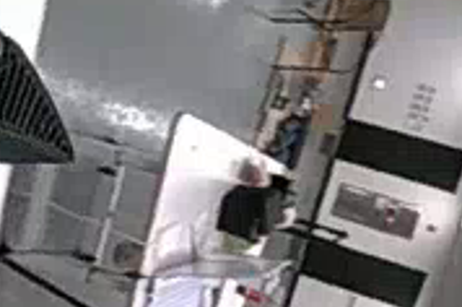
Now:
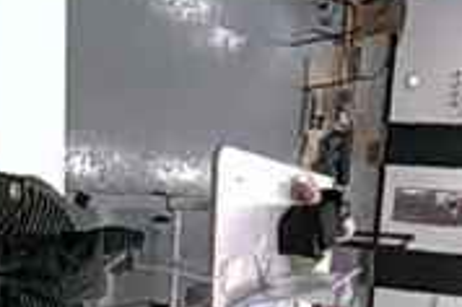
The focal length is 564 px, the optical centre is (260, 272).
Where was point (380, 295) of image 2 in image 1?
[303, 283]
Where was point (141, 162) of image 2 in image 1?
[97, 103]
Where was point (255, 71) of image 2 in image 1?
[230, 37]
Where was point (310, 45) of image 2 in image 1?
[289, 24]
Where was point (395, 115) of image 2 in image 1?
[356, 113]
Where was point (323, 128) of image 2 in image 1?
[284, 110]
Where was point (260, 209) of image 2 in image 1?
[208, 182]
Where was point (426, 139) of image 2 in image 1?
[380, 143]
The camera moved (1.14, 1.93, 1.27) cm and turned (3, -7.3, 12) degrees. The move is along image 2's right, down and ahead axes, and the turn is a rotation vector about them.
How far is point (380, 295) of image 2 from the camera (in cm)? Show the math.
Same point in image 1: (303, 283)
Lens distortion: small
Without the rotation = (303, 283) rotated by (-3, 7.3, -12) degrees = (381, 296)
Disparity in x = 381 − 380 = 1 px, too small to triangulate
Estimated depth ≈ 937.8 cm
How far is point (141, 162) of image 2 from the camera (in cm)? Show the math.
Same point in image 1: (97, 103)
Lens distortion: small
Without the rotation = (97, 103) rotated by (-3, 7.3, -12) degrees = (147, 168)
Disparity in x = 147 − 141 = 6 px, too small to triangulate
Estimated depth ≈ 224.5 cm
